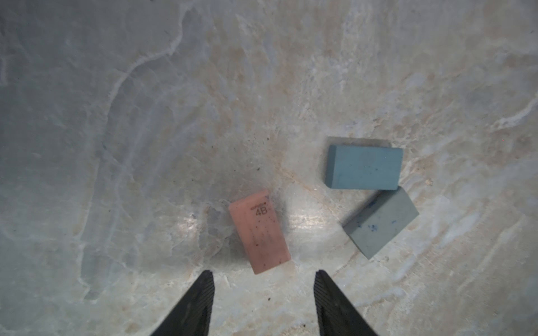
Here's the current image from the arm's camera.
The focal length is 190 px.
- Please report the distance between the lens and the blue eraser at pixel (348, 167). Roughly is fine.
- roughly 11 centimetres
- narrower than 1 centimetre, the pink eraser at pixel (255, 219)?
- no
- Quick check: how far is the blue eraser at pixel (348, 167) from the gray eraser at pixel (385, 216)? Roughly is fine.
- roughly 4 centimetres
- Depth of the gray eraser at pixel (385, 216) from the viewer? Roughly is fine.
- roughly 12 centimetres
